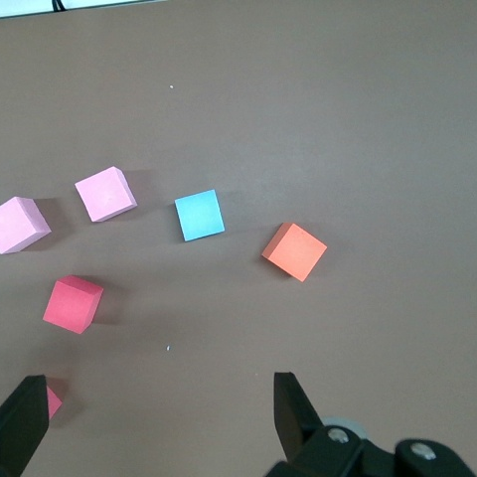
Advance the TCP 18cm along its approach direction: would it remain short of the pink block at pixel x=105, y=193? True or false?
True
the move, not forward, that aims the claw at the orange cube at pixel x=293, y=248?
16.4cm right / 0.4cm up
How should the TCP move, along its own three axes, to reach the blue block at pixel x=198, y=209?
3.1cm right / 5.9cm up / 38.3cm forward
Say the depth of the orange cube at pixel x=293, y=248.
Roughly 53.5cm
